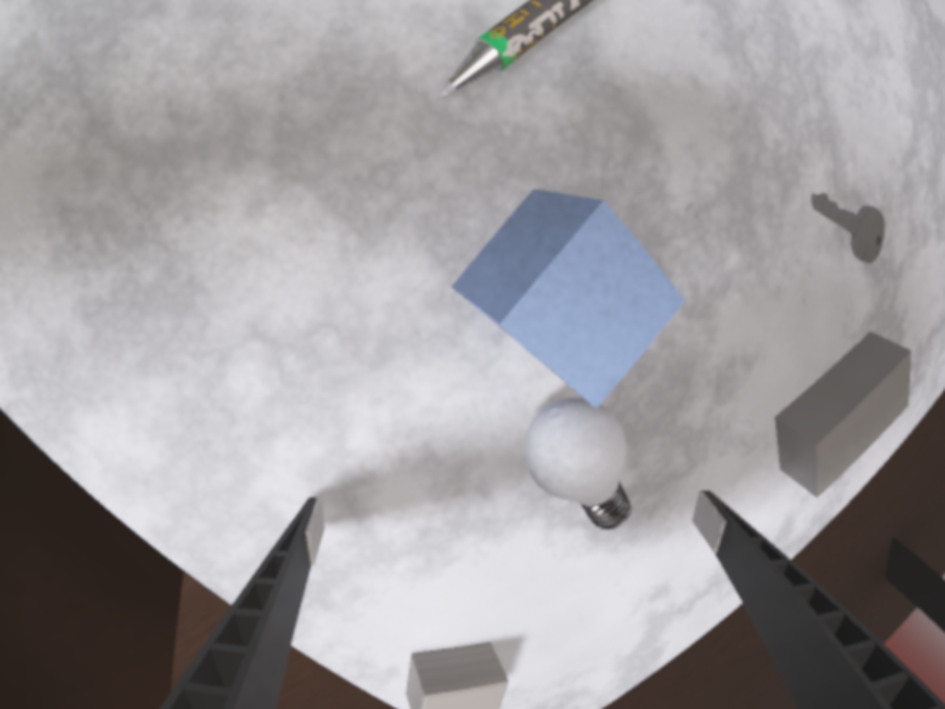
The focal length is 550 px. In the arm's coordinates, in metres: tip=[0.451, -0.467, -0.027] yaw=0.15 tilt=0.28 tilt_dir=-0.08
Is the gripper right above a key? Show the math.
Key: pixel (856, 224)
Where the gripper would land: (496, 481)
Error right in the image: about 0.148 m
Error up in the image: about 0.086 m
Image right, in the arm's axes = (cos(yaw), sin(yaw)) = (cos(0.15), sin(0.15)) = (0.989, 0.149)
Image up, in the arm's axes = (-sin(yaw), cos(yaw)) = (-0.149, 0.989)
Move = error right * image right + error up * image up = 0.148 * (0.989, 0.149) + 0.086 * (-0.149, 0.989) = (0.134, 0.107) m
New position = tip + move = (0.451, -0.467) + (0.134, 0.107) = (0.585, -0.360) m
Distance to move = sqrt(0.134^2 + 0.107^2) = 0.171 m
Lined up (within 0.02 m)? 0.171 >= 0.02, so no
